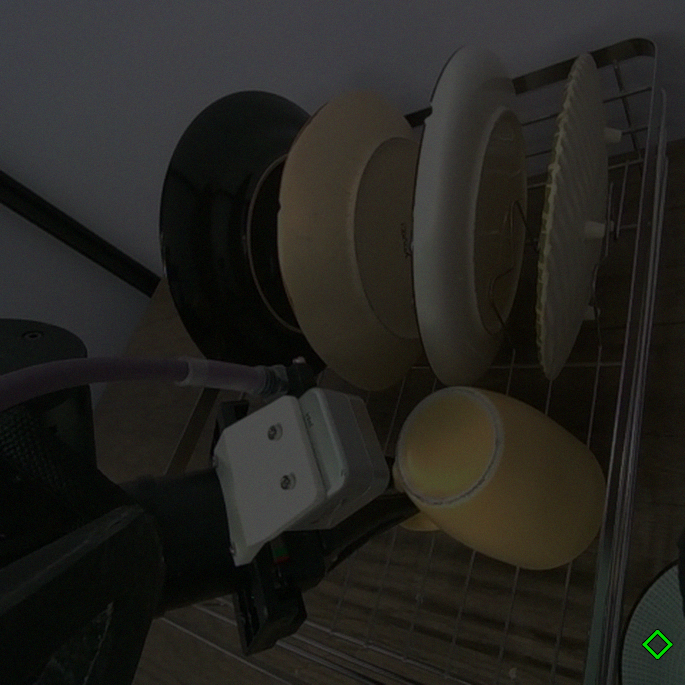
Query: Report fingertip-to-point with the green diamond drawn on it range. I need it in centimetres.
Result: 20.1 centimeters.
